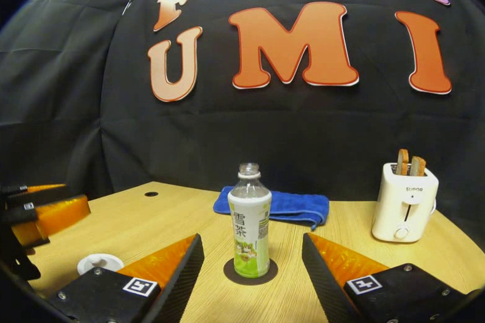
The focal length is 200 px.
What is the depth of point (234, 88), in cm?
56.2
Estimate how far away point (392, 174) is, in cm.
33.0
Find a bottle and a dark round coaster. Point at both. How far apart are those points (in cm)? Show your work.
Bottle: pixel (249, 196), depth ≈ 23.3 cm
Dark round coaster: pixel (246, 281), depth ≈ 25.3 cm
Offset across the image ≈ 17.0 cm
Depth offset = 25.3 - 23.3 = 2.0 cm
Straight-line distance = sqrt(offset across the image^2 + depth offset^2) = sqrt(17.0^2 + 2.0^2) = 17.1 cm
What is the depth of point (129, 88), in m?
0.738
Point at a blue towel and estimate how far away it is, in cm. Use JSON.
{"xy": [293, 207], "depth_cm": 46.6}
